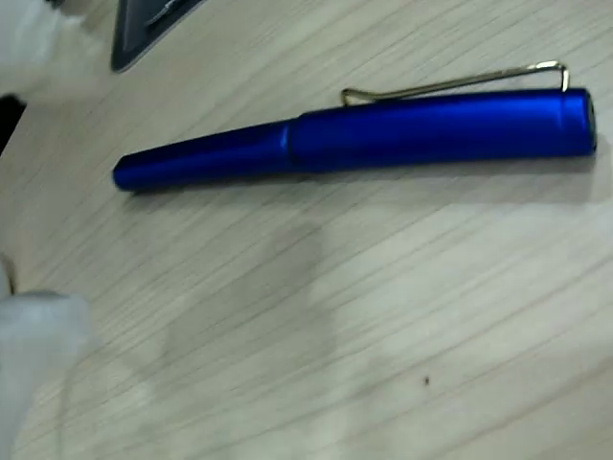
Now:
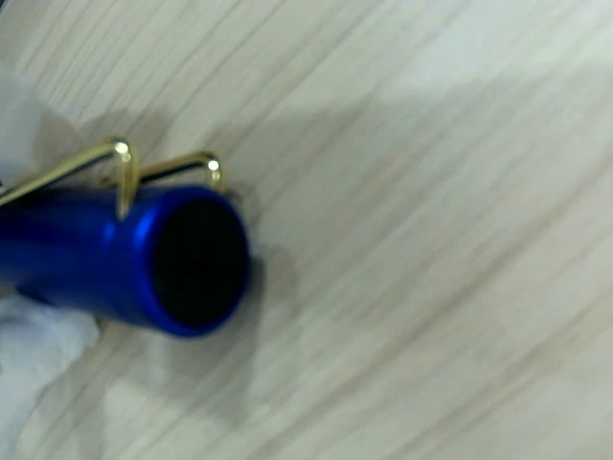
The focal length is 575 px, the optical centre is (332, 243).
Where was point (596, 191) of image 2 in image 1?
out of view
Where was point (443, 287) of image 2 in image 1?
out of view
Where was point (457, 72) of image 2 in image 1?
out of view
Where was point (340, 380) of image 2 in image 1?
out of view
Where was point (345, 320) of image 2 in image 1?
out of view
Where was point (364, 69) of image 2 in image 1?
out of view
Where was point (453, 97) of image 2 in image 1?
out of view
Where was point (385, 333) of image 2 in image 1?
out of view
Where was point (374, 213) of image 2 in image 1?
out of view
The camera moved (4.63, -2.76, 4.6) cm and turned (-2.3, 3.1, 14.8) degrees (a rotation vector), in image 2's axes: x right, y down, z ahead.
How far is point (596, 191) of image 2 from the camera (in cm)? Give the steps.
In image 1: out of view, so can't triangulate
Depth ≈ 3.3 cm
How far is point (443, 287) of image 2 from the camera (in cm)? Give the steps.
In image 1: out of view, so can't triangulate
Depth ≈ 3.9 cm
